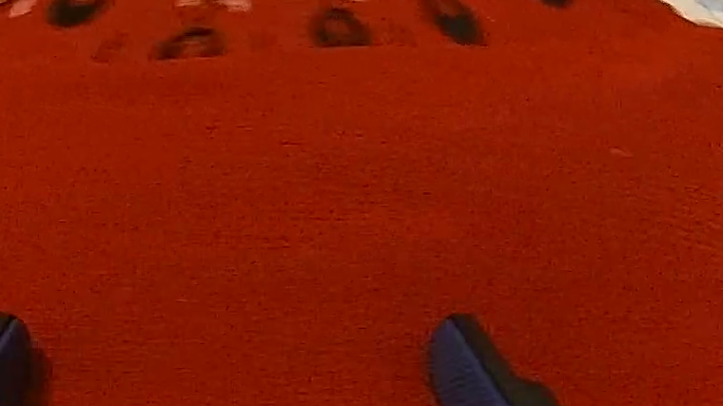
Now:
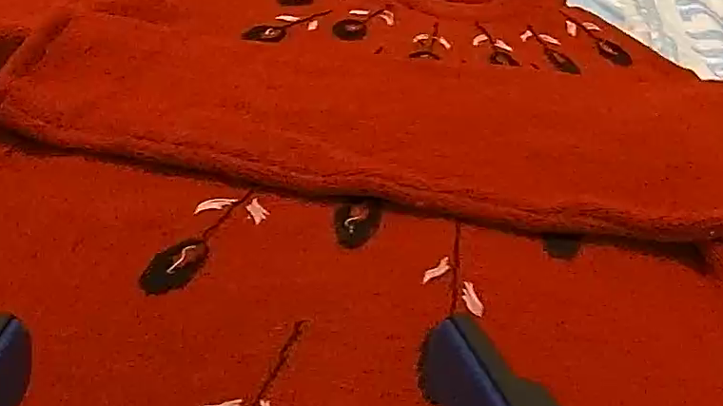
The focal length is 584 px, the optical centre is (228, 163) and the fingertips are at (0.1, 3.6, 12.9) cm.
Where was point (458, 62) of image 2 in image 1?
[251, 47]
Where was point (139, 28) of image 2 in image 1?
out of view
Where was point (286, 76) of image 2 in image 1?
out of view
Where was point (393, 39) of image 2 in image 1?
[146, 9]
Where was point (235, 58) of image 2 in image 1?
out of view
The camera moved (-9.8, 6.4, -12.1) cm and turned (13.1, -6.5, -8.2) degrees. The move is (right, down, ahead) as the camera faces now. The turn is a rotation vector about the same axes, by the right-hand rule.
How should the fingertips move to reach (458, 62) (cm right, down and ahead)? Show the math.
Same point in image 1: (251, 47)
Lens distortion: too large to triangulate
Depth by eye ~ 30.4 cm
Right of the camera ~ 12.8 cm
Down from the camera ~ -5.7 cm
Offset = (right, down, depth) - fingertips = (12.8, -5.7, 30.4) - (0.1, 3.6, 12.9) = (12.7, -9.3, 17.5) cm
Would closing now pinch that exact spot? no
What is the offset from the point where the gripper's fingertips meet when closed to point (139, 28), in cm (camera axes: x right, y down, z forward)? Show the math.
Same point in image 1: out of view, so can't triangulate
Depth by eye ~ 30.4 cm
Right of the camera ~ -4.8 cm
Down from the camera ~ -7.3 cm
Offset = (right, down, depth) - fingertips = (-4.8, -7.3, 30.4) - (0.1, 3.6, 12.9) = (-4.9, -10.9, 17.5) cm
Would closing now pinch that exact spot? no
